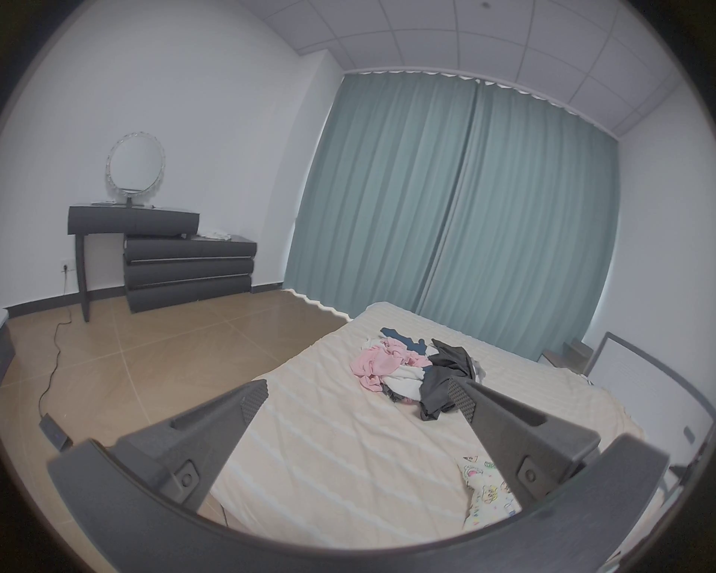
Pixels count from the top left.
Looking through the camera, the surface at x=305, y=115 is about 1.6 m away.
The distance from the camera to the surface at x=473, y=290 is 1.5 m.
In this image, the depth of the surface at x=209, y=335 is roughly 1.1 m.
